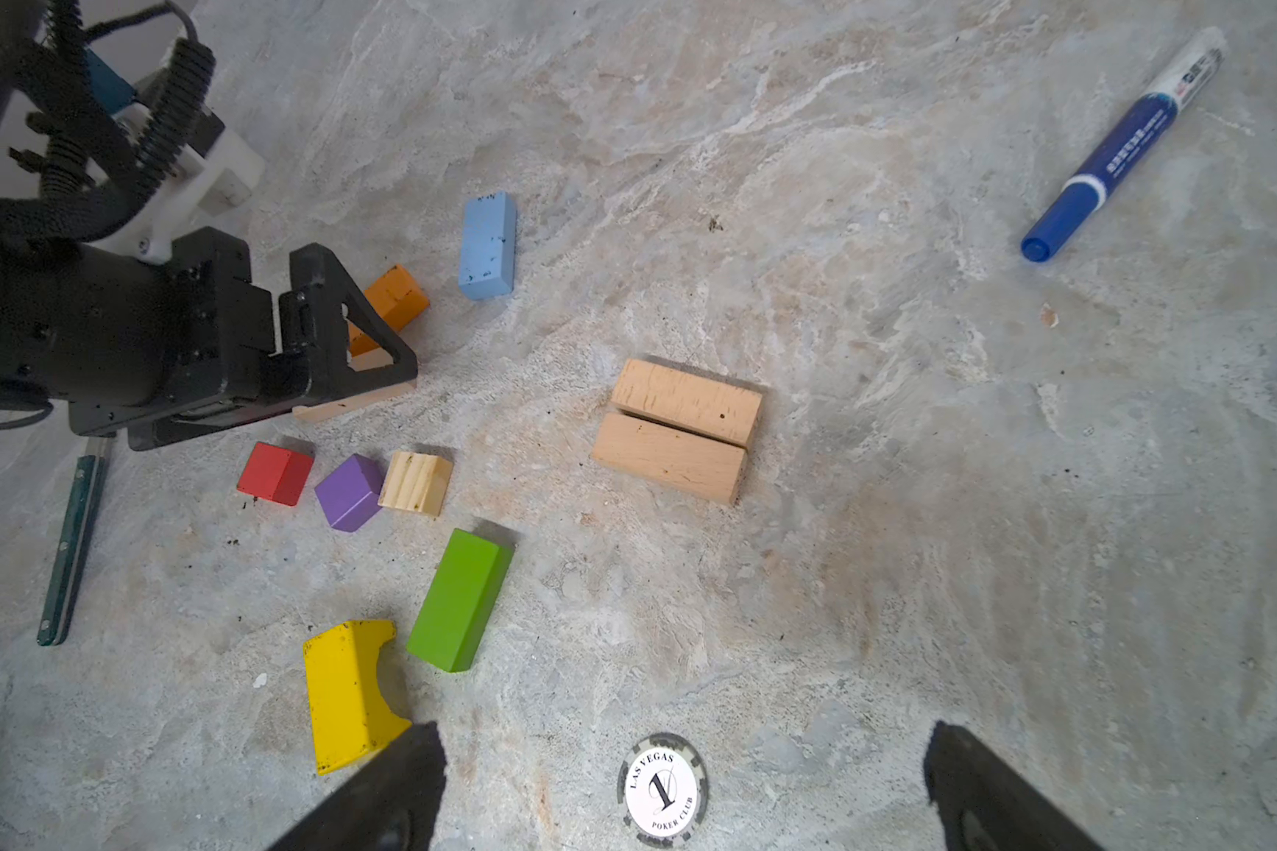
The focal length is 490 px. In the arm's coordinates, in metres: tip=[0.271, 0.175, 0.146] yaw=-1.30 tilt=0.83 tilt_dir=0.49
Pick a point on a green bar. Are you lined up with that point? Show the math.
Green bar: at (464, 592)
Where the gripper would land if it went straight down: (745, 698)
Error right in the picture ≈ -0.135 m
Error up in the picture ≈ 0.046 m
Picture right, in the arm's axes = (cos(yaw), sin(yaw)) = (cos(-1.30), sin(-1.30)) = (0.267, -0.964)
Picture up, in the arm's axes = (-sin(yaw), cos(yaw)) = (0.964, 0.267)
Move = error right × picture right + error up × picture up = -0.135 × (0.267, -0.964) + 0.046 × (0.964, 0.267) = (0.008, 0.142) m
New position = tip + move = (0.271, 0.175) + (0.008, 0.142) = (0.279, 0.317) m
Length of the move = √(0.008² + 0.142²) = 0.142 m
Lined up (within 0.02 m)? 0.142 ≥ 0.02, so no
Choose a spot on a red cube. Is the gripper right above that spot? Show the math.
Red cube: at (277, 469)
Where the gripper would land if it went straight down: (745, 698)
Error right in the picture ≈ -0.268 m
Error up in the picture ≈ 0.117 m
Picture right, in the arm's axes = (cos(yaw), sin(yaw)) = (cos(-1.30), sin(-1.30)) = (0.267, -0.964)
Picture up, in the arm's axes = (-sin(yaw), cos(yaw)) = (0.964, 0.267)
Move = error right × picture right + error up × picture up = -0.268 × (0.267, -0.964) + 0.117 × (0.964, 0.267) = (0.041, 0.290) m
New position = tip + move = (0.271, 0.175) + (0.041, 0.290) = (0.312, 0.465) m
Length of the move = √(0.041² + 0.290²) = 0.293 m
Lined up (within 0.02 m)? 0.293 ≥ 0.02, so no
